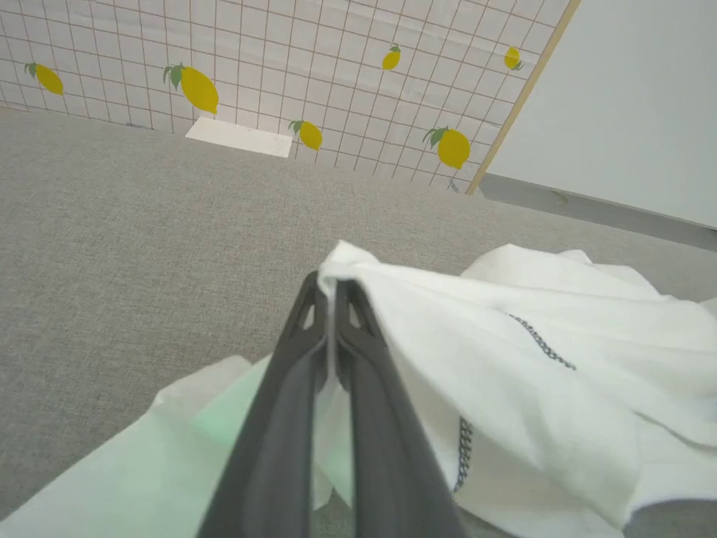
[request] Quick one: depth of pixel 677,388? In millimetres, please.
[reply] Roughly 198 millimetres.
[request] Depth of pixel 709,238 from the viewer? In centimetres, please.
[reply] Roughly 139.1 centimetres.
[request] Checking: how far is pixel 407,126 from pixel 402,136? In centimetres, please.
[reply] Roughly 2.4 centimetres.
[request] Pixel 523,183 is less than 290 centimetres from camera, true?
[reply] Yep.
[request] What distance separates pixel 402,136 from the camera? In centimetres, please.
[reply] Roughly 84.9 centimetres.
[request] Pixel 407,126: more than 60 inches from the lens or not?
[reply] Nope.
